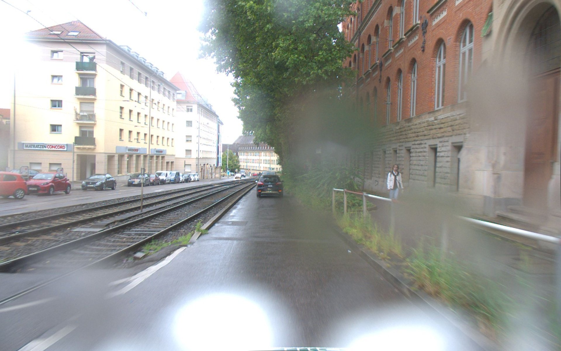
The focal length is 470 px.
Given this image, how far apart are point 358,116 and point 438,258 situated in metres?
34.9

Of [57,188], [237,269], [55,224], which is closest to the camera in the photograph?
[237,269]

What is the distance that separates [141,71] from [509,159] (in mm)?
65270

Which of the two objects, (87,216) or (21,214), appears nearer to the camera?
(21,214)

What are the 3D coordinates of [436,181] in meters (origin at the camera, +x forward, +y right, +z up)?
(19.56, 6.29, -0.36)

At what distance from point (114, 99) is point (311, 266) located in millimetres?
55597

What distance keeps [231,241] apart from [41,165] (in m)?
53.1

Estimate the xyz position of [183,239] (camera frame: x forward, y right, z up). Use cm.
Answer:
(1126, -244, -153)

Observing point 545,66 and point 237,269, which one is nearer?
point 237,269

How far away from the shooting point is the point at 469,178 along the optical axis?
12.9 metres

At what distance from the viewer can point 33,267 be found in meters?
8.57

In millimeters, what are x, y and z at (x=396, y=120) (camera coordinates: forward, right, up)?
(27744, 6546, 2906)

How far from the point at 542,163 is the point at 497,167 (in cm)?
112

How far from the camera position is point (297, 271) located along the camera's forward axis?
25.4 feet

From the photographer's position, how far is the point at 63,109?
55.4m

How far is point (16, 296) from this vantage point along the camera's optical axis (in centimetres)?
589

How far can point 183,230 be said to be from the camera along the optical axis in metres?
13.4

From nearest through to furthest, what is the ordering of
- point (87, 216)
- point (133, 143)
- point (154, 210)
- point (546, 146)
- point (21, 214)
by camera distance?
point (546, 146) → point (21, 214) → point (87, 216) → point (154, 210) → point (133, 143)

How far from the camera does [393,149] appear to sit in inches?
1082

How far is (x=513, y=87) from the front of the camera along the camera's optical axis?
11.9 meters

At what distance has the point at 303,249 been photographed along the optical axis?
994 cm

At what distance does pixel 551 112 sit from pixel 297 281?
762 centimetres

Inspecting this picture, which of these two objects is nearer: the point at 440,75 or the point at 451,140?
the point at 451,140
